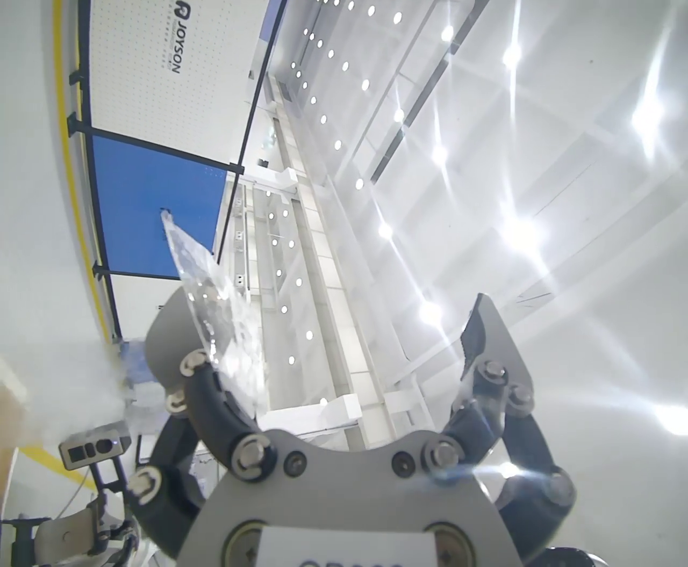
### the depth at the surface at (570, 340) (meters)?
roughly 3.47 m

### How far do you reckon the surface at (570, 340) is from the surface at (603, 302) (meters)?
roughly 0.66 m

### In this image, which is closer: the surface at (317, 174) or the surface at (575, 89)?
the surface at (575, 89)

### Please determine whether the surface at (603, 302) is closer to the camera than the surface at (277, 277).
yes

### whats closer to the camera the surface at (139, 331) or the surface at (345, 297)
the surface at (139, 331)

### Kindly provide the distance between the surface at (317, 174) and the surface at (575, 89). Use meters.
roughly 5.44 m

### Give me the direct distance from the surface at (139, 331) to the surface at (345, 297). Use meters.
roughly 3.78 m

